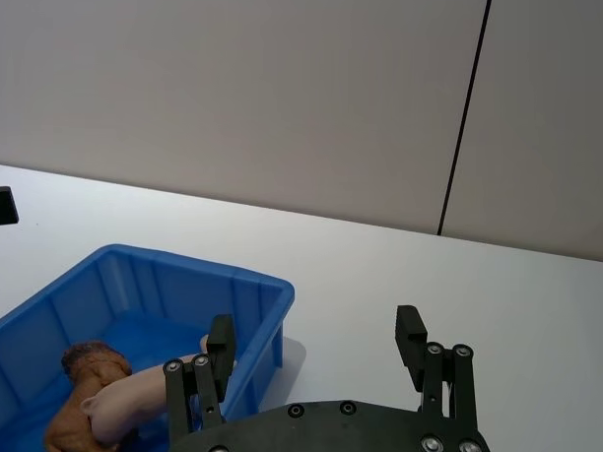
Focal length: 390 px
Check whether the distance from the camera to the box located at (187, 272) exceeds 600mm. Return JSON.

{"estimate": false}

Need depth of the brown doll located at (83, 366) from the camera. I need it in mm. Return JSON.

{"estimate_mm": 269}

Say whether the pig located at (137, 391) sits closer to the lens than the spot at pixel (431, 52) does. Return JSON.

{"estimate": true}

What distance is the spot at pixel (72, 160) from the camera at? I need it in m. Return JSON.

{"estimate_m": 0.615}

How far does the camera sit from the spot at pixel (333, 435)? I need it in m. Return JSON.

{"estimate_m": 0.107}

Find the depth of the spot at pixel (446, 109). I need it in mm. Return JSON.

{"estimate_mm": 426}

